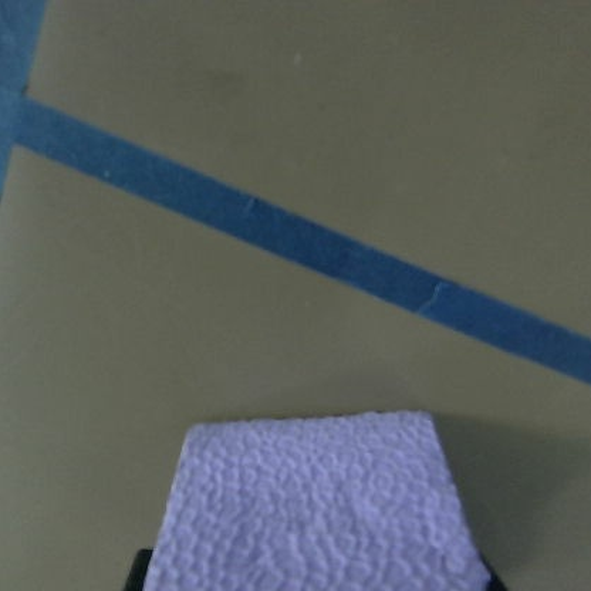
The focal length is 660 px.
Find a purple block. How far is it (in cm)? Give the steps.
Pixel: (316, 557)
Edge pixels: (156, 546), (473, 546)
Apparent span = 473 - 156 = 317 px
Actual span ≈ 6.1 cm
Depth = focal length × actual span / apparent span = 660 × 6.1 / 317 = 12.7 cm
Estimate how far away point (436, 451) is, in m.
0.149
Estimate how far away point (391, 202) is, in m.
0.133
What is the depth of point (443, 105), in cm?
12.3
